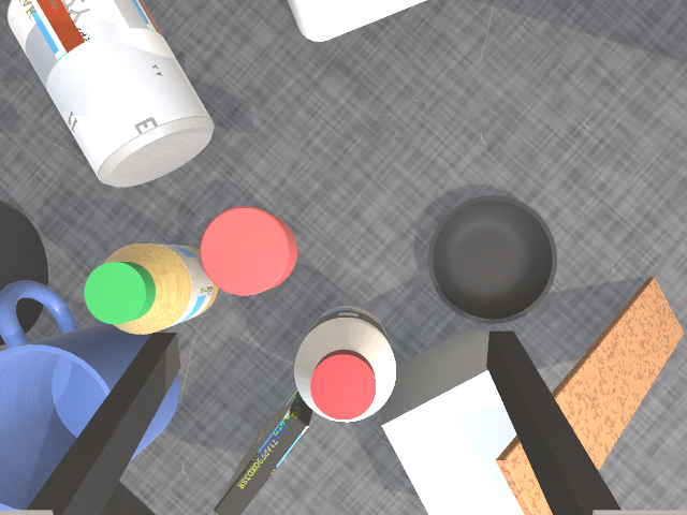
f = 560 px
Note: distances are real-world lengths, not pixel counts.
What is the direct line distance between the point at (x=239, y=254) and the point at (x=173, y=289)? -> 4.6 cm
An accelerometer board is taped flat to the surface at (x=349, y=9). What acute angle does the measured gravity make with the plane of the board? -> 0°
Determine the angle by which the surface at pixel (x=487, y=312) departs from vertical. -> 33°
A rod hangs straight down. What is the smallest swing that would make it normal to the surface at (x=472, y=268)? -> 0°
